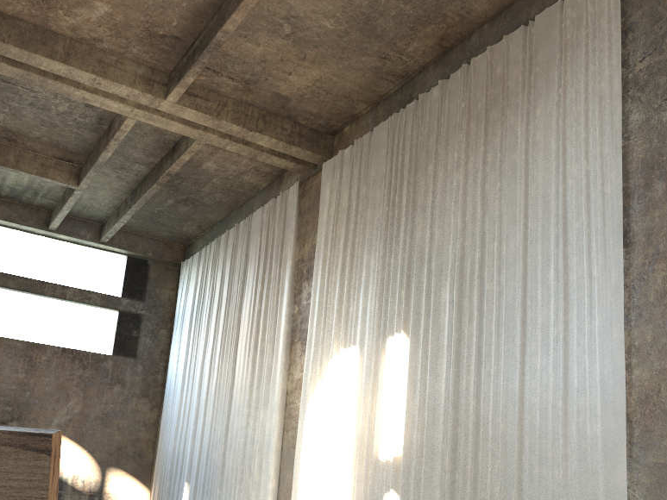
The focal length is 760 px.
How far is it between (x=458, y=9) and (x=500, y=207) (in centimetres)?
355

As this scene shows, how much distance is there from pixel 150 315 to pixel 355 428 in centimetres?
1222

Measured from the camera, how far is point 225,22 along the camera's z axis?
40.7 ft

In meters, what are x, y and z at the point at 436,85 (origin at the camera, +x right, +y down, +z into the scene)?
(1.76, -2.78, 13.24)

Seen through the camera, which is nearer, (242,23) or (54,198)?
(242,23)

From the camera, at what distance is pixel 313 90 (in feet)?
49.2

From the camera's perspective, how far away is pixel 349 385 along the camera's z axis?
13.2 meters

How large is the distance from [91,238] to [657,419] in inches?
724

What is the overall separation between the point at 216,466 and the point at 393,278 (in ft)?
24.9

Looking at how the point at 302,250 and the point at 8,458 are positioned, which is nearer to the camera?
the point at 8,458

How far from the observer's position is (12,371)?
2098 centimetres

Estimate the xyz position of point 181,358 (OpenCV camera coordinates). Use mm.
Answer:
(-4304, 3081, 21579)

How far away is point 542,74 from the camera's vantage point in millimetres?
10770

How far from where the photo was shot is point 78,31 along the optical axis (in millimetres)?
13974

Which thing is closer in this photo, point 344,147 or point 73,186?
point 344,147

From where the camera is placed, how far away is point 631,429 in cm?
806

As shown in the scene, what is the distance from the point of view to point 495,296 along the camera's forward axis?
10.4 meters

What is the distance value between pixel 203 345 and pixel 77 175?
5203 mm

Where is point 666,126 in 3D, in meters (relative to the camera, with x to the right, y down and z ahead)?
(3.86, -1.43, 8.79)

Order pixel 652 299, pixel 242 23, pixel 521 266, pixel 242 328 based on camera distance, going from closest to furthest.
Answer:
1. pixel 652 299
2. pixel 521 266
3. pixel 242 23
4. pixel 242 328

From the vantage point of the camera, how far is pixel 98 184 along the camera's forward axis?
20.2 meters

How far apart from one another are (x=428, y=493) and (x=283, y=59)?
8080 mm

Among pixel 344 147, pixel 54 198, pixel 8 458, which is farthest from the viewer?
pixel 54 198
